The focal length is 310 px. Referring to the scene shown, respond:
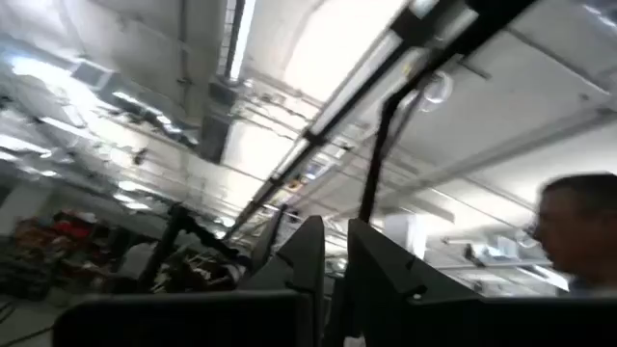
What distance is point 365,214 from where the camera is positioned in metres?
1.041

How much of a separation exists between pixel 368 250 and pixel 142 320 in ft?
0.186

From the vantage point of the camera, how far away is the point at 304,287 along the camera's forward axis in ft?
0.199

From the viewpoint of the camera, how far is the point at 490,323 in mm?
37

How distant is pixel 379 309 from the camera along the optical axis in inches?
2.89

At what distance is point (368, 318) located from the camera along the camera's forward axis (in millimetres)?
81

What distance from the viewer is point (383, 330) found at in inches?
2.82

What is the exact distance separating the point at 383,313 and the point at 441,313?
0.026 meters

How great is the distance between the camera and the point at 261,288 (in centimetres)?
5.9

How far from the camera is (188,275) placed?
23.84 inches

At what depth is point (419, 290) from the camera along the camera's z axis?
0.060m

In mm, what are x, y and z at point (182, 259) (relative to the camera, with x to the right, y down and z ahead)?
(-252, 163, 612)

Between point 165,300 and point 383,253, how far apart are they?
54mm

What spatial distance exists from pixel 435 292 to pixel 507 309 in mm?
24

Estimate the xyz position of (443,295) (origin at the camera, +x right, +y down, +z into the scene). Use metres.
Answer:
(0.025, 0.022, 0.058)

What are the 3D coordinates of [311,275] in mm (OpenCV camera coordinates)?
(0, 21, 66)
